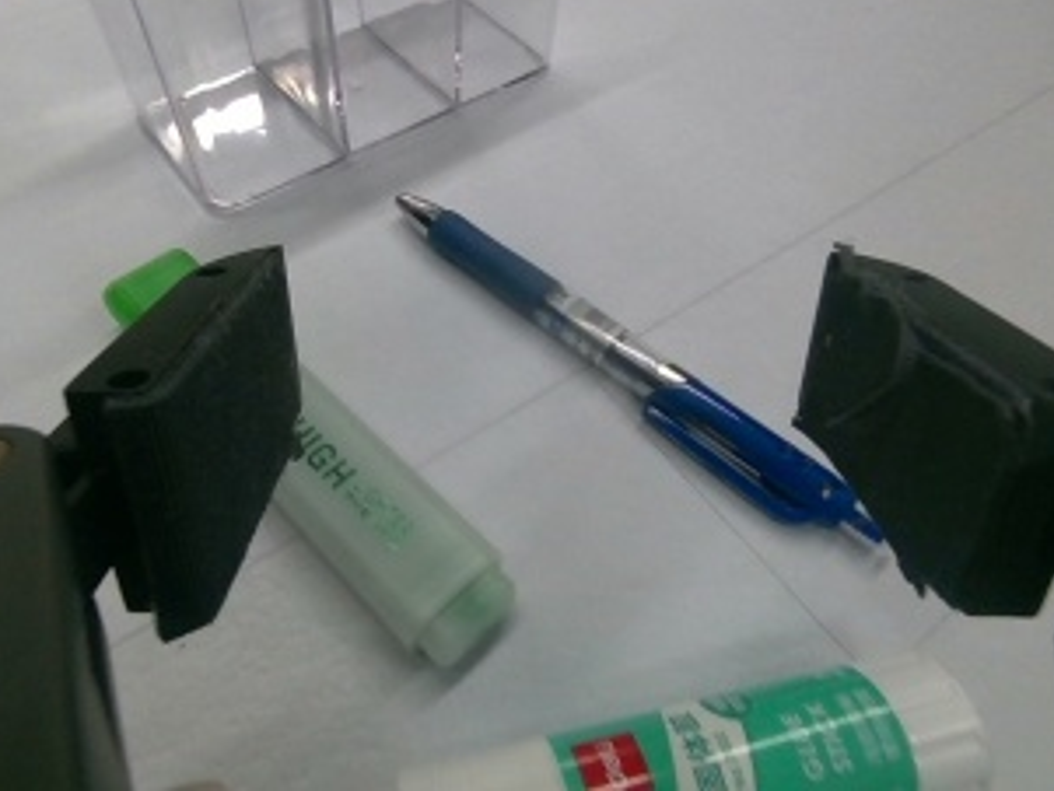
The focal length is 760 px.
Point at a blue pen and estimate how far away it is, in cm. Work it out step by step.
Pixel: (635, 372)
Edges: (413, 223), (872, 544)
Size in pixels = sqrt((872 - 413)**2 + (544 - 223)**2) = 560 px
Physical size ~ 13.9 cm
Distance = focal length * physical size / size in pixels = 760 * 13.9 / 560 = 18.9 cm
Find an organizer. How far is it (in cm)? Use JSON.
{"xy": [320, 57], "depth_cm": 20.0}
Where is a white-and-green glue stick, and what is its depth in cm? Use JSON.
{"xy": [740, 747], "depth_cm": 12.2}
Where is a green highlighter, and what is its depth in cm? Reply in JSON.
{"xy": [372, 512], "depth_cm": 15.1}
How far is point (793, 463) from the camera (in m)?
0.168
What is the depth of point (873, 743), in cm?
12.3
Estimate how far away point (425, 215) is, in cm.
20.9
